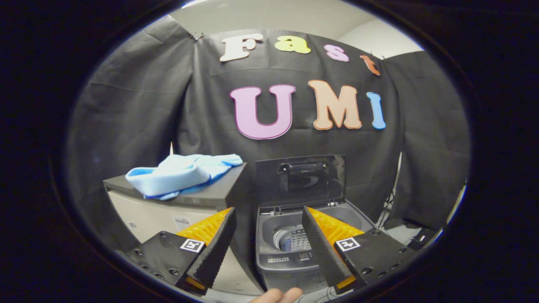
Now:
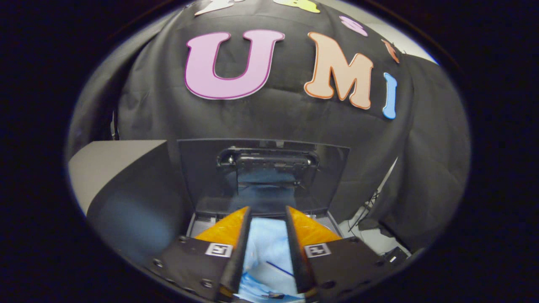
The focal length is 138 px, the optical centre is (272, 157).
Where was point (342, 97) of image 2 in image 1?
[339, 125]
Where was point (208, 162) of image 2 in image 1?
[272, 171]
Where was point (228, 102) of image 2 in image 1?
[269, 140]
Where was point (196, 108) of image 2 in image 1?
[247, 145]
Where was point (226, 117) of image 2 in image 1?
[268, 150]
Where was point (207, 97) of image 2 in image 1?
[256, 138]
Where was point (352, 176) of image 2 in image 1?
[364, 180]
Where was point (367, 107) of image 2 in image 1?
[359, 126]
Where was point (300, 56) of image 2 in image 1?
[307, 101]
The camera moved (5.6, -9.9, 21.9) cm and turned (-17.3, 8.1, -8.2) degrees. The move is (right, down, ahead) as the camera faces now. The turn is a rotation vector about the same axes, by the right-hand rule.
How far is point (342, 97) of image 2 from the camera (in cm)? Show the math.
Same point in image 1: (339, 125)
Lens distortion: too large to triangulate
Estimated depth ≈ 37.6 cm
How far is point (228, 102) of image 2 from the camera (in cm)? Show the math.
Same point in image 1: (269, 140)
Lens distortion: too large to triangulate
Estimated depth ≈ 35.8 cm
